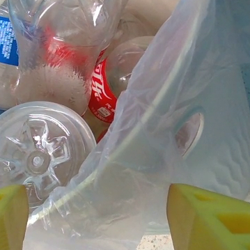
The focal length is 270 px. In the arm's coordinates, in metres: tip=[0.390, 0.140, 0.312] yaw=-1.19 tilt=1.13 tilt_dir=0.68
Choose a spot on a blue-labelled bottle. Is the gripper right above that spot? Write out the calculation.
Blue-labelled bottle: at (1, 59)
Where the gripper would land: (141, 213)
Gap right in the picture ~ -0.123 m
Gap up in the picture ~ 0.146 m
Picture right, in the arm's axes = (cos(yaw), sin(yaw)) = (cos(-1.19), sin(-1.19)) = (0.372, -0.928)
Picture up, in the arm's axes = (-sin(yaw), cos(yaw)) = (0.928, 0.372)
Move = gap right * picture right + gap up * picture up = -0.123 * (0.372, -0.928) + 0.146 * (0.928, 0.372) = (0.090, 0.168) m
Goal = tip + move = (0.390, 0.140) + (0.090, 0.168) = (0.480, 0.308) m
Length of the move = sqrt(0.090**2 + 0.168**2) = 0.191 m
Lined up (within 0.02 m)? 0.191 >= 0.02, so no
